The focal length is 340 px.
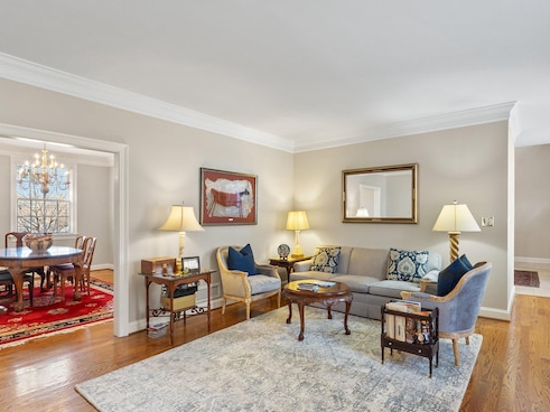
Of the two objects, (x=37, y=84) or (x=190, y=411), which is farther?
(x=37, y=84)

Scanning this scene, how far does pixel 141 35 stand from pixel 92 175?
6.41m

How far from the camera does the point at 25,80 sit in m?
3.21

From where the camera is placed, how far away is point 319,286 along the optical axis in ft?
12.4

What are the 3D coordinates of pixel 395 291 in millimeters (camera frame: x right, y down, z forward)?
(1446, 1022, 3959)

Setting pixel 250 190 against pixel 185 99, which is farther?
pixel 250 190

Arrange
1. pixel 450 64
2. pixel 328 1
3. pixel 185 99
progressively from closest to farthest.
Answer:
1. pixel 328 1
2. pixel 450 64
3. pixel 185 99

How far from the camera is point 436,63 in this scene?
301cm

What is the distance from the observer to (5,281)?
4.81m

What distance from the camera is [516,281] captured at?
6225mm

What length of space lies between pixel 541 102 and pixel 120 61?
15.4 ft

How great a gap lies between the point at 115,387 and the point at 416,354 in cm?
240

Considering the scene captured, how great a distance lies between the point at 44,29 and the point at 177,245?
2.63 meters

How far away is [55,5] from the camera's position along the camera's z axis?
2314mm

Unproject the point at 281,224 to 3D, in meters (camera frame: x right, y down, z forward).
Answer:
(0.13, 0.33, 6.01)

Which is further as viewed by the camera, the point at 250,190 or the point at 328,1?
the point at 250,190

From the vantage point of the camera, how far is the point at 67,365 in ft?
10.0

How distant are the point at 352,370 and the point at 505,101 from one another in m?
3.54

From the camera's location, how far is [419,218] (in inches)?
189

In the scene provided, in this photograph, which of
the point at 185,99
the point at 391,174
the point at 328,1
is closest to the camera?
the point at 328,1

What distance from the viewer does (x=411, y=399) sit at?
238cm

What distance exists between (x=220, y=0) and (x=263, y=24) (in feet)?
1.22

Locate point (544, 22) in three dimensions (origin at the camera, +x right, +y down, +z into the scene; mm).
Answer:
(1907, -1291, 2340)
